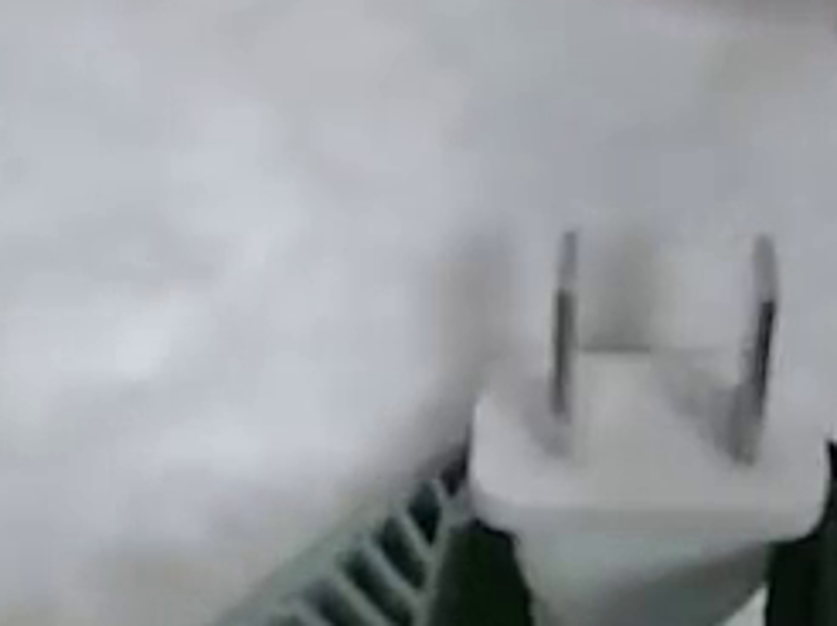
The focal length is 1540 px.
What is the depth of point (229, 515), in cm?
11.4
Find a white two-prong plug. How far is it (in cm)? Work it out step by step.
Location: (648, 478)
Opposite edges: (474, 498), (825, 498)
Size in pixels = 825 - 474 = 351 px
Physical size ≈ 2.4 cm
Depth = focal length · physical size / size in pixels = 1540 · 2.4 / 351 = 10.5 cm
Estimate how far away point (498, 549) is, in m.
0.11
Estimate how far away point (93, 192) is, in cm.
9.6
